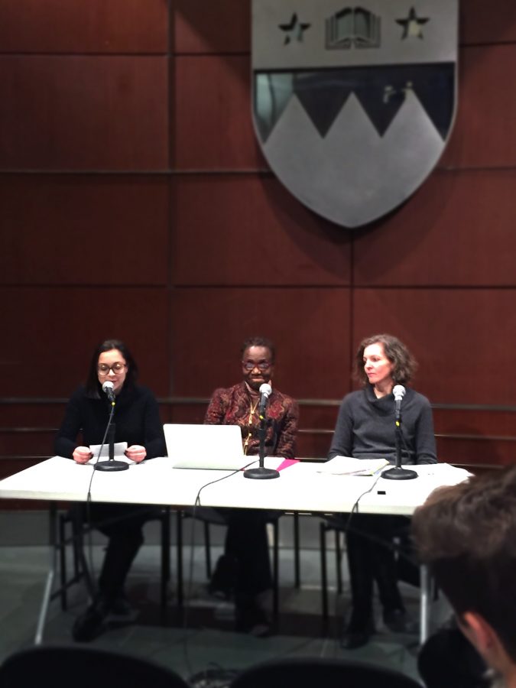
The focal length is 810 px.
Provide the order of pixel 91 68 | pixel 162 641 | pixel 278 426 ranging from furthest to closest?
pixel 91 68
pixel 278 426
pixel 162 641

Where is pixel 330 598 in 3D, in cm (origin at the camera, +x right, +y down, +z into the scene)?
(25, 88, 283)

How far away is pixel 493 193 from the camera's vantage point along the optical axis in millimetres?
4387

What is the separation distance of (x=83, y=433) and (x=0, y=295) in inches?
50.9

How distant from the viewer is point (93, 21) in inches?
179

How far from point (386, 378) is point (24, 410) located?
2.18 metres

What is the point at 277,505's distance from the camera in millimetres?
2754

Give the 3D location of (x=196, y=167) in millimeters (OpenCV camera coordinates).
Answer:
(-345, -999, 4598)

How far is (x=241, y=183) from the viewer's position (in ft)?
15.1

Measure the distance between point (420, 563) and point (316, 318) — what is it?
360cm

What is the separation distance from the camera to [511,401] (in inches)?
174

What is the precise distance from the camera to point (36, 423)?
467 cm

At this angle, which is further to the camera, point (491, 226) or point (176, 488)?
point (491, 226)

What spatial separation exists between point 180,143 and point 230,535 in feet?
8.26

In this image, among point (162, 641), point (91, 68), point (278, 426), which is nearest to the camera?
point (162, 641)

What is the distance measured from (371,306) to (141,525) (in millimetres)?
2134

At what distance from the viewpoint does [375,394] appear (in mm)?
3715

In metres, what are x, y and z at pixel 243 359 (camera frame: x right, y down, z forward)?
(-0.07, 0.08, 3.93)

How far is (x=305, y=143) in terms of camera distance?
442 cm

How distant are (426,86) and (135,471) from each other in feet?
8.36

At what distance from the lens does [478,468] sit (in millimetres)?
4430

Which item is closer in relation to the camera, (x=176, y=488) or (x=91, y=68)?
(x=176, y=488)

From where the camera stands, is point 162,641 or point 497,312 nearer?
point 162,641
